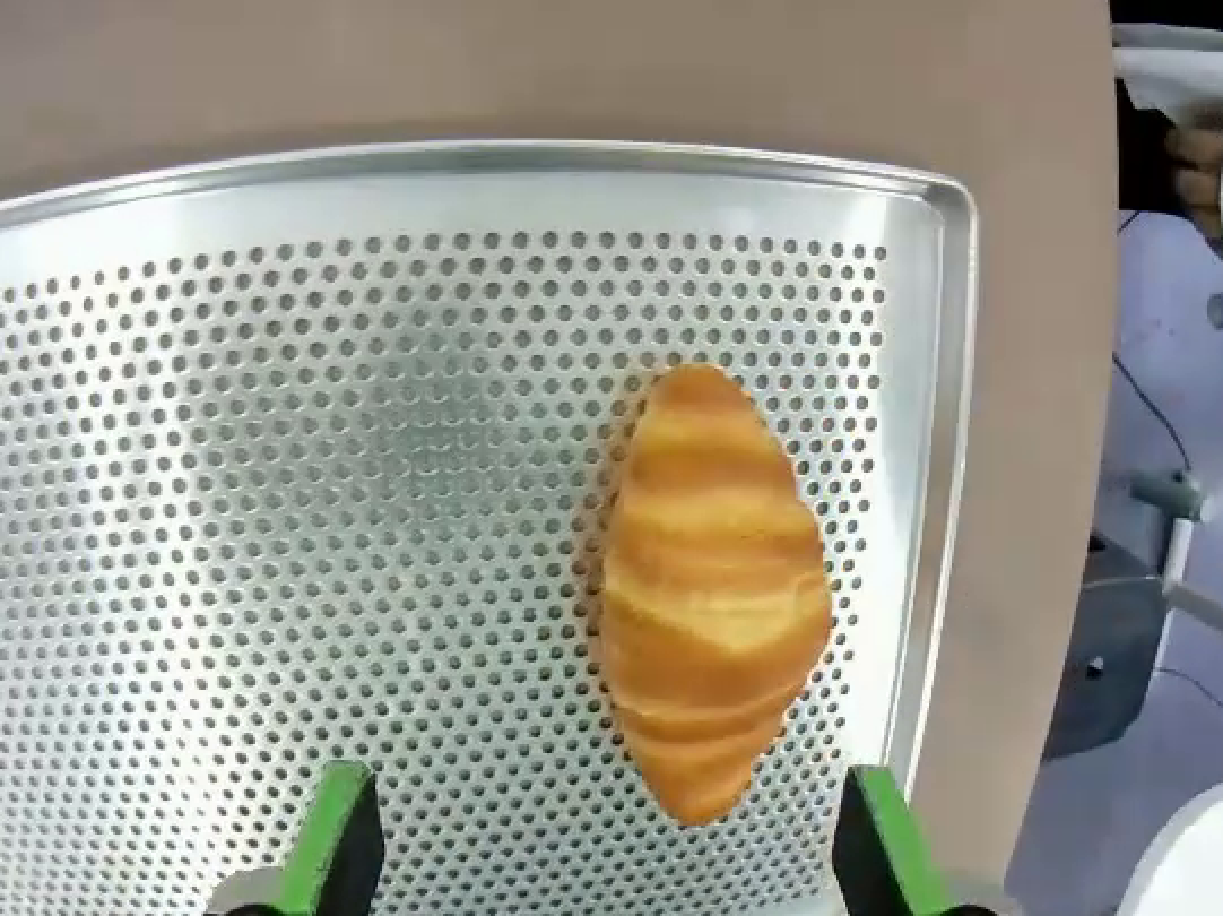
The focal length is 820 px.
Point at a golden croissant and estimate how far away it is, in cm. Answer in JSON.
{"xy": [713, 575], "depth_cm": 21.2}
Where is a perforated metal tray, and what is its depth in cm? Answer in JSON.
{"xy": [256, 435], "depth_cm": 21.8}
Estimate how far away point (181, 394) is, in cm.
20.7
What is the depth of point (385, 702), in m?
0.25
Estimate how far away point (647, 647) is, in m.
0.22
